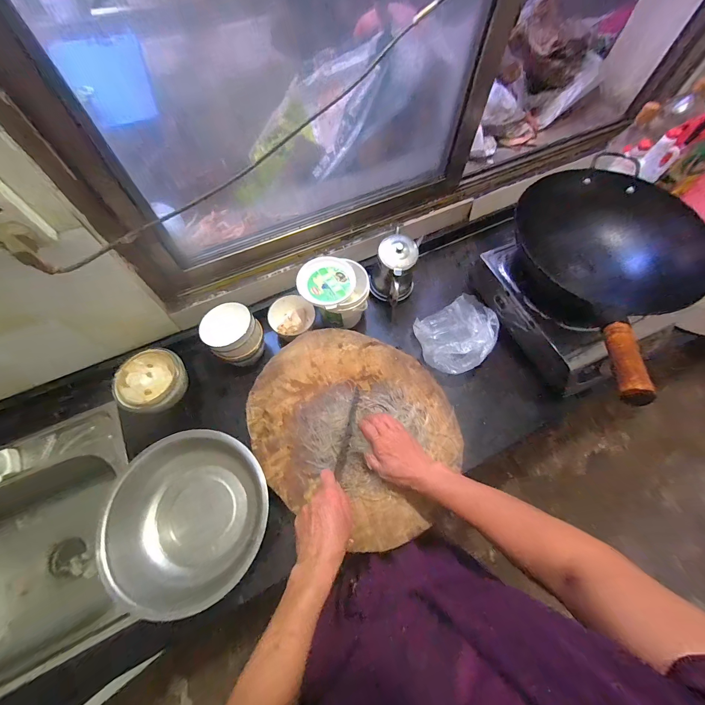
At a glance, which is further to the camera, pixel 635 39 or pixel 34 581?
pixel 635 39

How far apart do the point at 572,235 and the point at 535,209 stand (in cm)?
10.4

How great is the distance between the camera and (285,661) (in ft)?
1.04

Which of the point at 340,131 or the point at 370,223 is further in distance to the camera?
the point at 340,131

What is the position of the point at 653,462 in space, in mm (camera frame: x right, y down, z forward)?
(1270, 462, 1326)

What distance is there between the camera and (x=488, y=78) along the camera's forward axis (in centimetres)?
60.8

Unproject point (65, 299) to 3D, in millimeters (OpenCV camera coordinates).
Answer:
(-514, -96, 564)

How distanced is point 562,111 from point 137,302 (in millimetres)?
1277

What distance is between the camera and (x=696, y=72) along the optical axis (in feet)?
2.57

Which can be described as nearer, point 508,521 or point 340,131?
point 508,521

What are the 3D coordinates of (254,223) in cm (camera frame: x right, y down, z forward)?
(-23.6, -31.0, 75.7)

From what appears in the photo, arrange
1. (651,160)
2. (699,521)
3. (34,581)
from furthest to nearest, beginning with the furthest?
(699,521) → (651,160) → (34,581)

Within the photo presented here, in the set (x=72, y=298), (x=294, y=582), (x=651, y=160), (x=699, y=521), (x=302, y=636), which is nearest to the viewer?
(x=302, y=636)

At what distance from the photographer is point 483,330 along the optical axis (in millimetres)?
690

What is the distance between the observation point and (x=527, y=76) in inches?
35.63

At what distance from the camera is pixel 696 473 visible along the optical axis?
1.33 meters

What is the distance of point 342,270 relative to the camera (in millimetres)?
698

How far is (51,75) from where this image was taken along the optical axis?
370 mm

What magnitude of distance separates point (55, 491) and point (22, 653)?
308 millimetres

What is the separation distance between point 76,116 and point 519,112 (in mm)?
1064

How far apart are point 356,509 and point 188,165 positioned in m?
0.97

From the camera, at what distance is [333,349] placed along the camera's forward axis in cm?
66.6

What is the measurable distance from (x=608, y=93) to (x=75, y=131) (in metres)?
1.40
